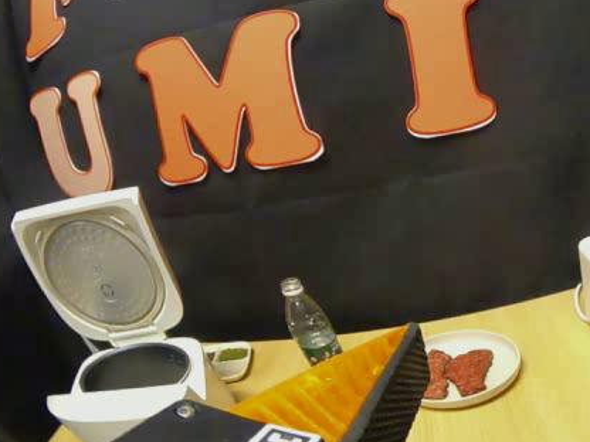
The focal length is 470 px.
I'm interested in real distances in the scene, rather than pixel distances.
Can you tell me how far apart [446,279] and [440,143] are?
11.47 inches

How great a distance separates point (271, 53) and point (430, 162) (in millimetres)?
371

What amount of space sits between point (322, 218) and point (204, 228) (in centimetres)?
26.7

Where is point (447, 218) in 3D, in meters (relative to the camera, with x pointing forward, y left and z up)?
(0.784, -0.272, 0.003)

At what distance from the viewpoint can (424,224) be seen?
2.625ft

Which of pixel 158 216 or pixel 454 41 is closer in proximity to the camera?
pixel 454 41

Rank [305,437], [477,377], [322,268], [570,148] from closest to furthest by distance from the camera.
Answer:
[305,437] < [477,377] < [570,148] < [322,268]

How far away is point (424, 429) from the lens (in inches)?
21.67

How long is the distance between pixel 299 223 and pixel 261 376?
0.349 metres

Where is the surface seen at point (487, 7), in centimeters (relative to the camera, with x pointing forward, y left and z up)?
(65.2, -30.7, 41.8)

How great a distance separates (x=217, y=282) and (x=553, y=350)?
677 mm

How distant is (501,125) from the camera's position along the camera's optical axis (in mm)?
702

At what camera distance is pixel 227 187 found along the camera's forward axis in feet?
2.978

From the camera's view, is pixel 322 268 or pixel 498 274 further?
pixel 322 268

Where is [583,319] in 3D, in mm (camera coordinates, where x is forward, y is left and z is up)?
(612, -433, -202)

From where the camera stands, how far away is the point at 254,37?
79.9 cm

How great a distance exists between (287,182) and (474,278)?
402 millimetres

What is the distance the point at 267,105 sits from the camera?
2.718 feet

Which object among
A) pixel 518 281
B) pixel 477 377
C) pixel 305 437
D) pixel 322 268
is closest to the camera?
pixel 305 437

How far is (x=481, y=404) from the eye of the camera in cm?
54.9

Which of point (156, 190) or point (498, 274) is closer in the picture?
point (498, 274)

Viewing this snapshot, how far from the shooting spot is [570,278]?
74.8 cm

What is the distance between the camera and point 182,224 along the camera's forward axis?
0.975 metres
